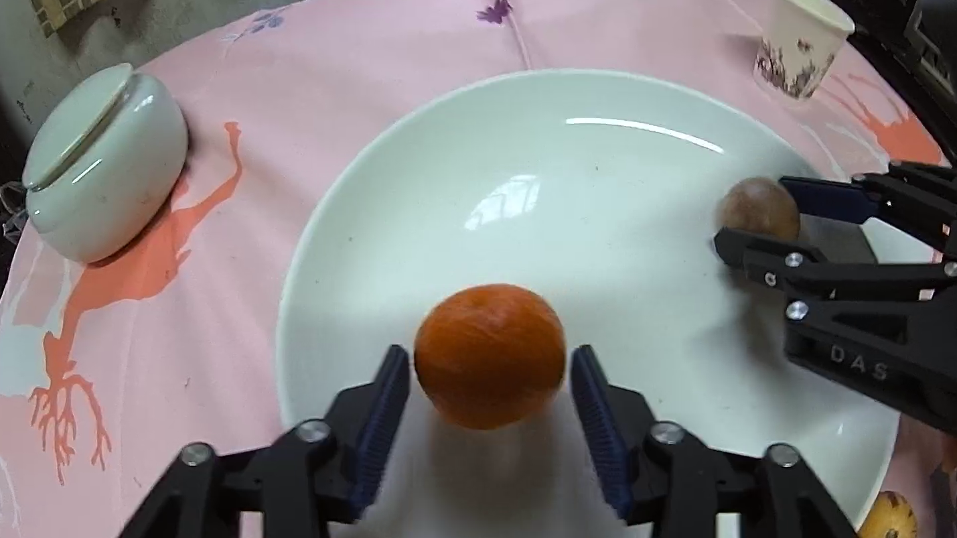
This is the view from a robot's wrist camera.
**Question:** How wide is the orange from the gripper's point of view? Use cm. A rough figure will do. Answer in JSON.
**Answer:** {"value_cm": 4}

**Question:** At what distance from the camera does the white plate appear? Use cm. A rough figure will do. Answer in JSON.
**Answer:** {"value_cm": 20}

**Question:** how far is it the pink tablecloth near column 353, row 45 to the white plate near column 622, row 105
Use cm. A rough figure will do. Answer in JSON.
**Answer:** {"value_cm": 20}

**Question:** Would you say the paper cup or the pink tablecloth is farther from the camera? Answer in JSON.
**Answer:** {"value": "pink tablecloth"}

